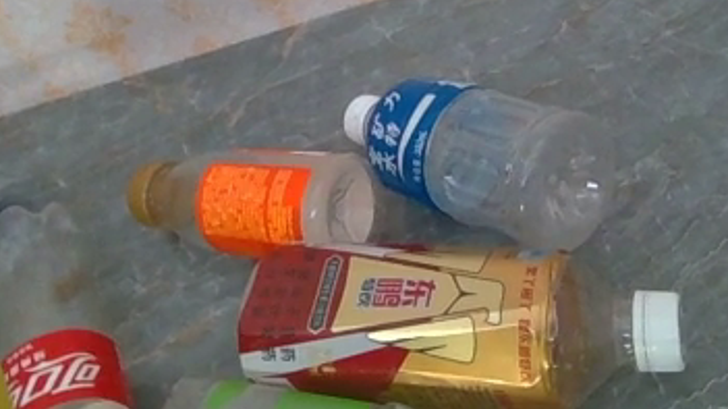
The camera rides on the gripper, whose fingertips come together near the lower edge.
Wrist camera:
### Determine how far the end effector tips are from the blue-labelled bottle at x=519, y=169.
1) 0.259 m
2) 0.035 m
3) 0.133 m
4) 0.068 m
1)

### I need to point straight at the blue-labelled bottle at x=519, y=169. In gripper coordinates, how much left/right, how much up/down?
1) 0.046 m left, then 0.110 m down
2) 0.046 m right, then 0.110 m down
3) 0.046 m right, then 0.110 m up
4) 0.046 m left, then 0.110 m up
2)

